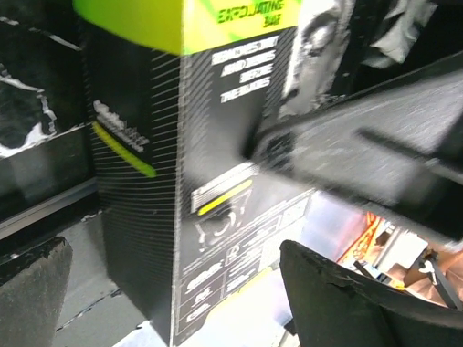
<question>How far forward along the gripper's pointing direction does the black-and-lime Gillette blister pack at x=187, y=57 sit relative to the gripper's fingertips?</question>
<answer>0.6 centimeters</answer>
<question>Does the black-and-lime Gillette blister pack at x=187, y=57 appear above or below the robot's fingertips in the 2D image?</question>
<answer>above</answer>
